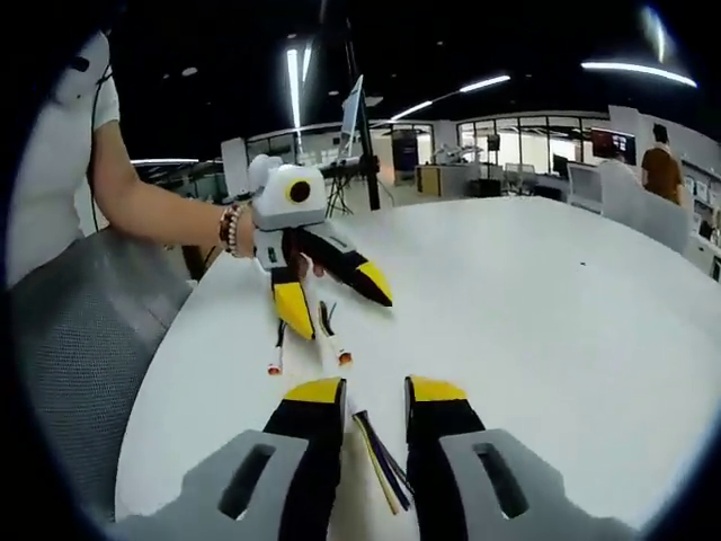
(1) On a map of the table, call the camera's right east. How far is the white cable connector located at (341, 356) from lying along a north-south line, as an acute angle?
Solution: 12 degrees
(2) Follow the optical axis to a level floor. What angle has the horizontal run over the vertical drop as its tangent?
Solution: 65 degrees
